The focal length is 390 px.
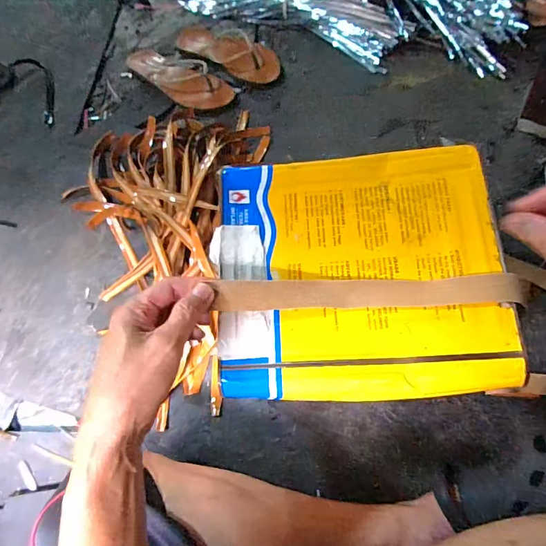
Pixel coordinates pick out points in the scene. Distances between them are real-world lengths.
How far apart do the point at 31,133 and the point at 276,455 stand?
29.64 inches

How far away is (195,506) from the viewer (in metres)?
0.404

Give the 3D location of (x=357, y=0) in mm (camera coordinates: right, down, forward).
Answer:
(173, -558, 788)

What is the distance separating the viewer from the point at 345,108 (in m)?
0.740

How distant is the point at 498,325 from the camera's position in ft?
1.063

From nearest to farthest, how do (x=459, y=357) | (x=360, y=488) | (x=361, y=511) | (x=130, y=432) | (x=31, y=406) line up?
1. (x=130, y=432)
2. (x=459, y=357)
3. (x=361, y=511)
4. (x=360, y=488)
5. (x=31, y=406)

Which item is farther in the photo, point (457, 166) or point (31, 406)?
point (31, 406)

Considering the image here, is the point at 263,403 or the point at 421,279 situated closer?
the point at 421,279

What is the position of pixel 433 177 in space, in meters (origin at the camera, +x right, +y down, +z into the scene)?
(0.157, -0.093, 0.375)

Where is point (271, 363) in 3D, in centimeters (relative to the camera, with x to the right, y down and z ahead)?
(-0.1, 8.0, 34.0)

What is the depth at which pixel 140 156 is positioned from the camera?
679 mm

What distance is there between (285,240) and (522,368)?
22.9cm

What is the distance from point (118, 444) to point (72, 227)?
0.492 m

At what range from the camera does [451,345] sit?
33.0 cm

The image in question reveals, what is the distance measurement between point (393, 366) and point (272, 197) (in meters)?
0.197

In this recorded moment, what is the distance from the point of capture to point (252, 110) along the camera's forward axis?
2.467 ft

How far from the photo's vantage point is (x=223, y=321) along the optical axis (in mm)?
350

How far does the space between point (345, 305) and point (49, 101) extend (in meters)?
0.782

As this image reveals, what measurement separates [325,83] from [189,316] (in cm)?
63.8

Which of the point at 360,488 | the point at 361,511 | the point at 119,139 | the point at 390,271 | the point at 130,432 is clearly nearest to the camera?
the point at 130,432

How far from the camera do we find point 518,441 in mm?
440

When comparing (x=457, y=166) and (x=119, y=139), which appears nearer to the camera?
(x=457, y=166)

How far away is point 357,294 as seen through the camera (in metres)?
0.358
